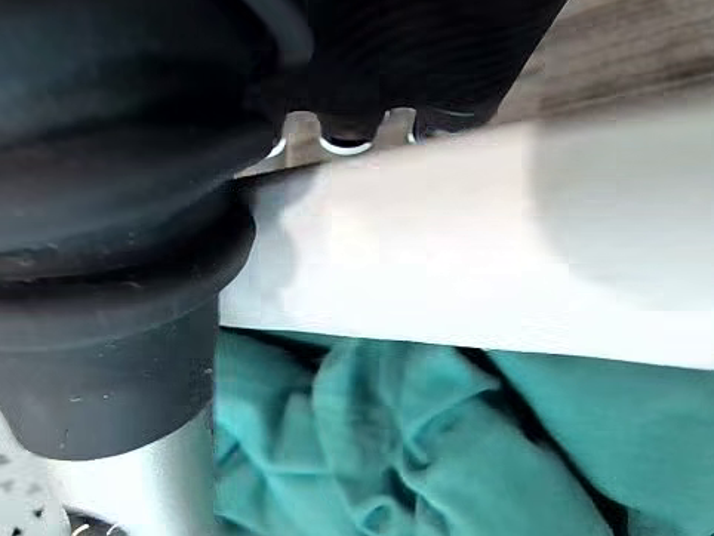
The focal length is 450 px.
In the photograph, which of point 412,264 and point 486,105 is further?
point 486,105

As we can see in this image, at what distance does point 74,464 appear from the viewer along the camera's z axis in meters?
0.058

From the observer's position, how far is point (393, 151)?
0.249 ft

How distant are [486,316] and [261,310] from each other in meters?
0.043

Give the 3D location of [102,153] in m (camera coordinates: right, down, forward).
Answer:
(-0.024, -0.011, 0.041)

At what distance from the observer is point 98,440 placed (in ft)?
0.189

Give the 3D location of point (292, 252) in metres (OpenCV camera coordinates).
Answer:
(-0.012, -0.003, 0.080)

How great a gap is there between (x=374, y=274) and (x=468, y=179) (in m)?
0.021

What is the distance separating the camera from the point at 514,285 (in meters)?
0.067

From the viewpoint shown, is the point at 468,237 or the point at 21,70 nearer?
the point at 21,70

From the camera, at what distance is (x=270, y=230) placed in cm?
8.1

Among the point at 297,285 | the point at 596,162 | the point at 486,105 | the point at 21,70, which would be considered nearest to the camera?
the point at 21,70

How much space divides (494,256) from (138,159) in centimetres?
4.8

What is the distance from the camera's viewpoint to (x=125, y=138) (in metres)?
0.042

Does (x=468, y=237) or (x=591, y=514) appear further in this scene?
(x=591, y=514)

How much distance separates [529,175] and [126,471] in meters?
0.070

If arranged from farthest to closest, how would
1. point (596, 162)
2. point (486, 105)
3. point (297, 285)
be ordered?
point (486, 105)
point (297, 285)
point (596, 162)

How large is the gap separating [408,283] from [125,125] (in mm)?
47

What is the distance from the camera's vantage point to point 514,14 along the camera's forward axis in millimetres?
90

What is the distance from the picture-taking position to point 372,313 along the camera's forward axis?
77mm

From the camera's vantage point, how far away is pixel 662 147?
55 mm

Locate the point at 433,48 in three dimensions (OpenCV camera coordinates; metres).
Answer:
(0.015, -0.045, 0.099)

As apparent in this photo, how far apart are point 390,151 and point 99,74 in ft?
0.152
